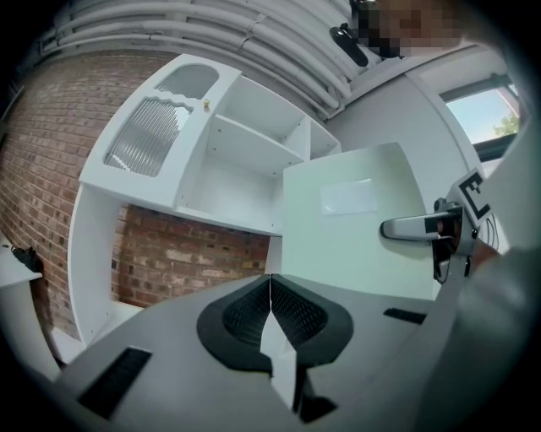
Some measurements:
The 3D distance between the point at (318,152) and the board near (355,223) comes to 81.6 cm.
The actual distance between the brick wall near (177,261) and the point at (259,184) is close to 55.6 cm.
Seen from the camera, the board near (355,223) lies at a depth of 16.7 cm.
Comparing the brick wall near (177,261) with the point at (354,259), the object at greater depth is the brick wall near (177,261).
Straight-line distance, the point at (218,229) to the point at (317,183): 52.6 cm.
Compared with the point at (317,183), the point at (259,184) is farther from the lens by 44.6 cm.
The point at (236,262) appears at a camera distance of 62.4 cm.
